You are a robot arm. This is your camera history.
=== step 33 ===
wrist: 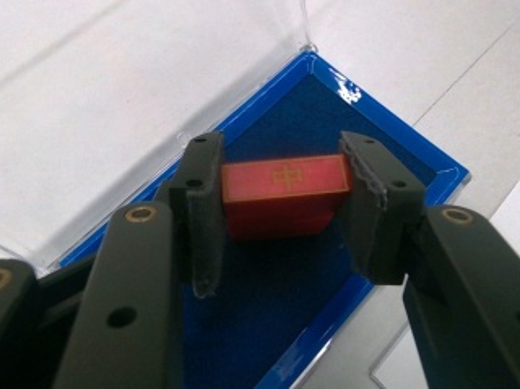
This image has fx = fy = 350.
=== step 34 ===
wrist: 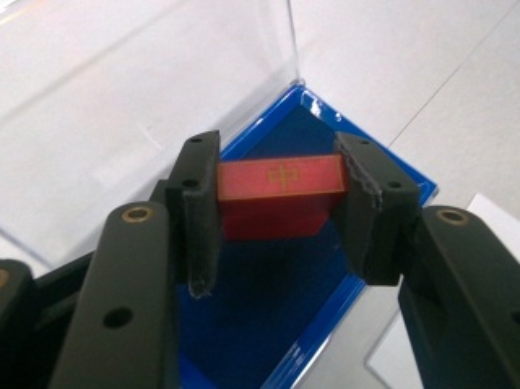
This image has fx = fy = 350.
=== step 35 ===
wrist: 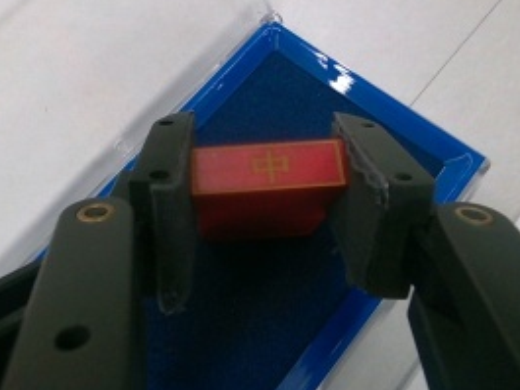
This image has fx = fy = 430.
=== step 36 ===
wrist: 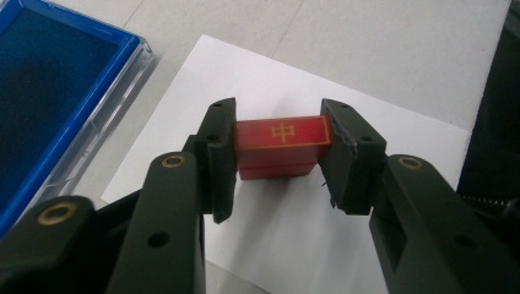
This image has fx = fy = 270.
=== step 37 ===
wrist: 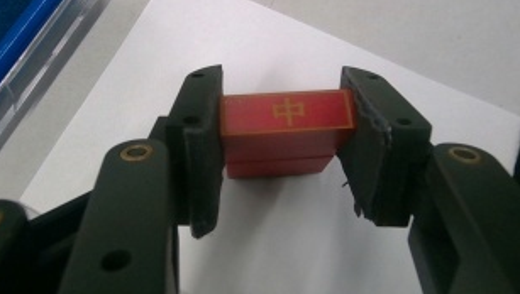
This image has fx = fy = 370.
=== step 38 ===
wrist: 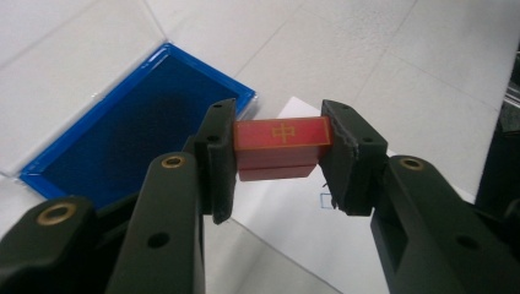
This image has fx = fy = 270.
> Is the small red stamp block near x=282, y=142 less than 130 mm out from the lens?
Yes.
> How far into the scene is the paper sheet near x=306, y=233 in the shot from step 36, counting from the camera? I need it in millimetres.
119 mm.
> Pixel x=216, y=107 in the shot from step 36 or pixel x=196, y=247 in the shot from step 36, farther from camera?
Pixel x=216, y=107 in the shot from step 36.
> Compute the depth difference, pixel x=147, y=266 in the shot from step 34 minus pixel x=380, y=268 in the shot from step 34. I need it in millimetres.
-26 mm.
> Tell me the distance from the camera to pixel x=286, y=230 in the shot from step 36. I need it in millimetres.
120 mm.
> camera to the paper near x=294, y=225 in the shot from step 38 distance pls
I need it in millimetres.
169 mm.
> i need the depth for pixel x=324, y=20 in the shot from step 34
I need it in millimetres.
218 mm.
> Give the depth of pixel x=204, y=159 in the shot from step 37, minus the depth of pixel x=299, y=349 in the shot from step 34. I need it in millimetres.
-47 mm.
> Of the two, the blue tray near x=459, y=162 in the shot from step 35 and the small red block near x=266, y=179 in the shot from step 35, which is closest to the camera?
The small red block.
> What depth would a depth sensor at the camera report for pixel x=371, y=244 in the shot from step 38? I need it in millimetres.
168 mm.
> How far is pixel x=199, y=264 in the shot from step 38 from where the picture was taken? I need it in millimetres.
55 mm.
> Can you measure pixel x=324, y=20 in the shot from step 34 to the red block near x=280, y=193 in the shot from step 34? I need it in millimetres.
166 mm.
